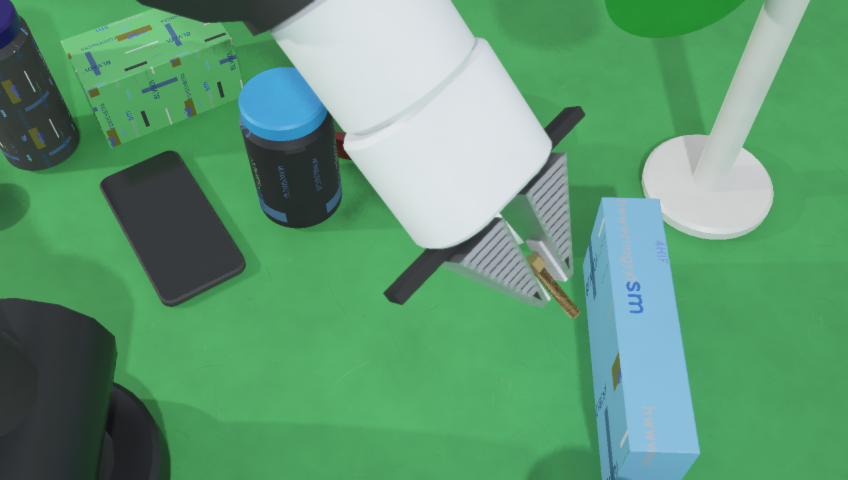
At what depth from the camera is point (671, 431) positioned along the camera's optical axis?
1.636 feet

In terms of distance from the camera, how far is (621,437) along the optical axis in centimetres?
51.6

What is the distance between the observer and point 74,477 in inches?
17.84

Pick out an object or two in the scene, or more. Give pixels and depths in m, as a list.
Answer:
- bolt (551,285): 0.401 m
- jar (290,148): 0.608 m

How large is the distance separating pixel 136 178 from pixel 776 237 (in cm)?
53.0

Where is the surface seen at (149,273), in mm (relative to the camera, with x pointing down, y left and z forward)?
(26, 213, 658)

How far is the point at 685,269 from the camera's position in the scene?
2.200 feet

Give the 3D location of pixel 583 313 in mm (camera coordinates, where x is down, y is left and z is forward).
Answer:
(56, -122, 647)

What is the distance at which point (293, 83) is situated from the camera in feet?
2.030

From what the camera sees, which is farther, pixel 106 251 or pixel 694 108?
pixel 694 108

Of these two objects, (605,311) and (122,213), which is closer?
(605,311)

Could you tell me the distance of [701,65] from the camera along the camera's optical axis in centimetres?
80.4

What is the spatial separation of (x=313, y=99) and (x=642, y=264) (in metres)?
0.257

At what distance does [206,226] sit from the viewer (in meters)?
0.684

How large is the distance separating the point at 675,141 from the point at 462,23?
437 mm

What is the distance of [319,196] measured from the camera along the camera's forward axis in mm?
663

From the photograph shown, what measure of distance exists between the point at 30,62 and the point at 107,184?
11.3 centimetres

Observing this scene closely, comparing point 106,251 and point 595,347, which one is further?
point 106,251
